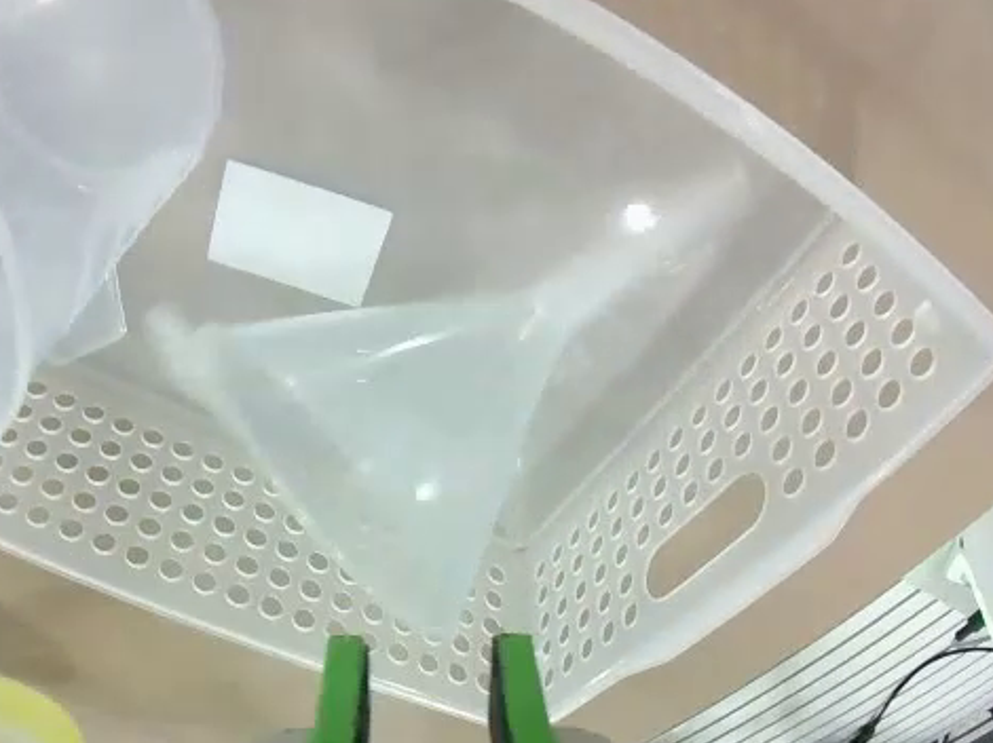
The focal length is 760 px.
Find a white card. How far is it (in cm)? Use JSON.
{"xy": [296, 231], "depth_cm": 22.2}
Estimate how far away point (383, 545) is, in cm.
27.8
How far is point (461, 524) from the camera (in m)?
0.283
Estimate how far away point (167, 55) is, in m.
0.184
